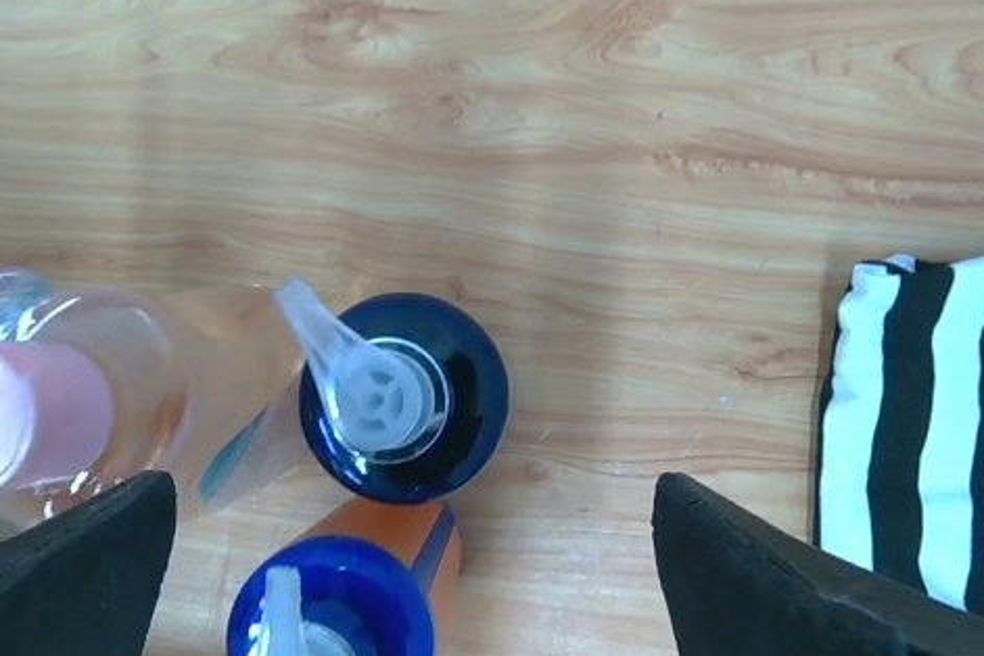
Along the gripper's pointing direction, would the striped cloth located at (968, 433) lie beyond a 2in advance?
Yes
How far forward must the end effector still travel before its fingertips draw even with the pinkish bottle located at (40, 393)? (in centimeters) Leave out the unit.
1.5
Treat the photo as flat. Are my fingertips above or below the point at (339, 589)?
Above
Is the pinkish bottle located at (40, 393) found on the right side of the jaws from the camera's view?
No
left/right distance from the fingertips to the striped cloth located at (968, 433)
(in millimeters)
right: 207
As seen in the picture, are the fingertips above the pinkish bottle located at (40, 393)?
No
